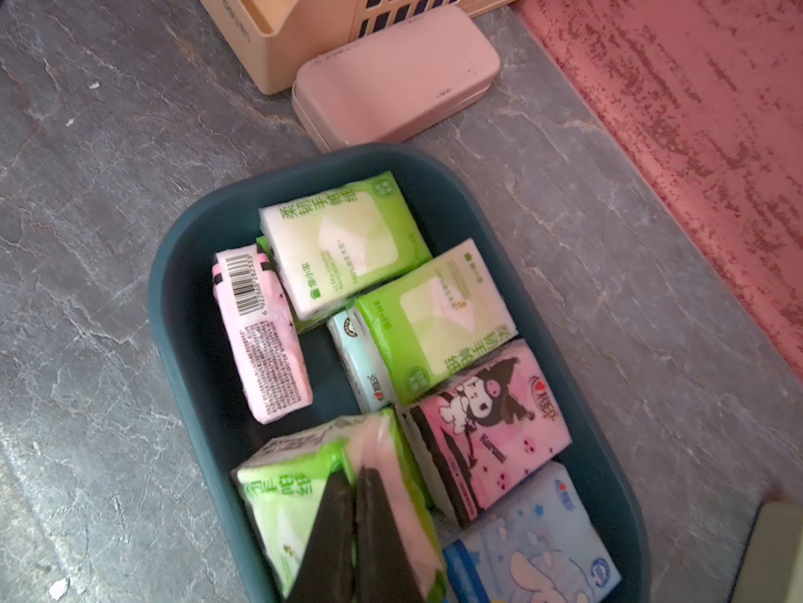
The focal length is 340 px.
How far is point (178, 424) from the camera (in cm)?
18.2
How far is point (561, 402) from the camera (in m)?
0.171
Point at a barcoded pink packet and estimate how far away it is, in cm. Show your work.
Position in the image: (252, 300)
Endpoints: (235, 249), (286, 414)
Apparent size = √((286 − 235)² + (414 − 249)²) = 173 px
Real size ≈ 7.1 cm
Depth = focal length × real size ÷ apparent size = 340 × 7.1 ÷ 173 = 14.0 cm
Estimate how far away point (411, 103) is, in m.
0.237
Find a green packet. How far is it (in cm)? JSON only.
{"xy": [437, 319], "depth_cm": 16.5}
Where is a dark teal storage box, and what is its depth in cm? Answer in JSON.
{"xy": [218, 224], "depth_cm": 15.6}
